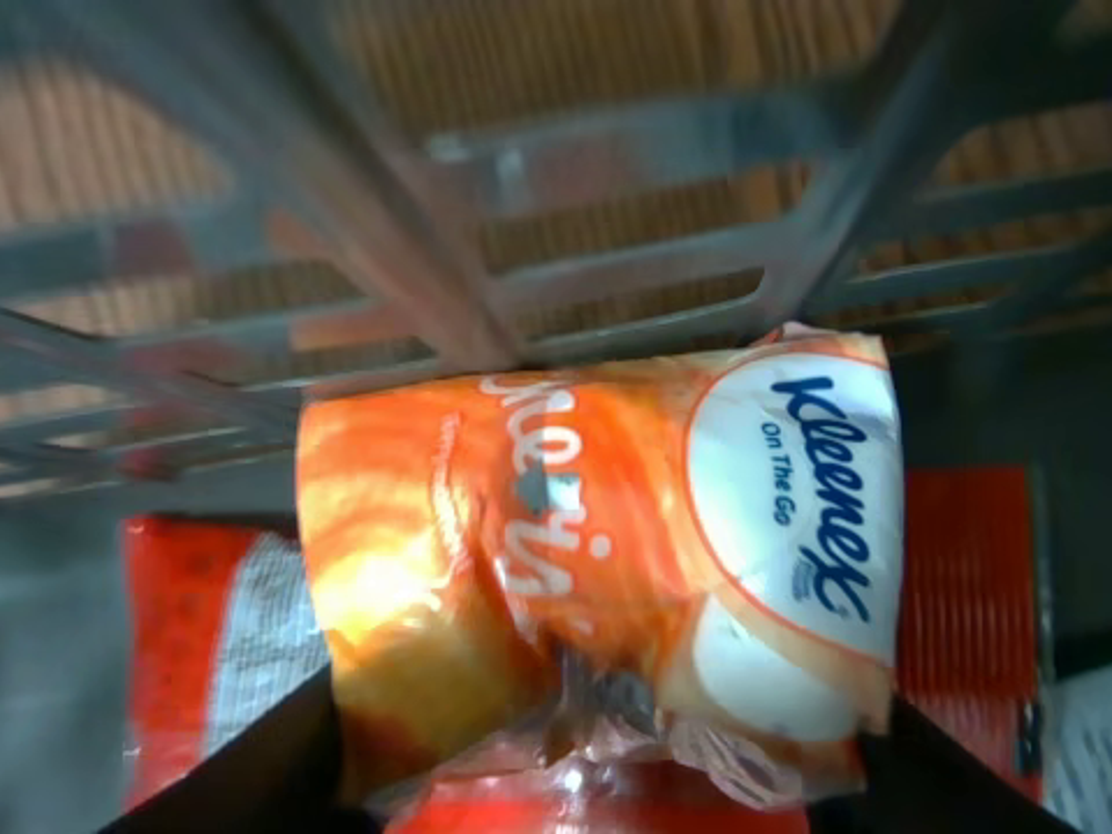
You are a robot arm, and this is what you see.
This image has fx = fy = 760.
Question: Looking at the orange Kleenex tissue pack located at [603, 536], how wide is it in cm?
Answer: Somewhere near 5.9 cm.

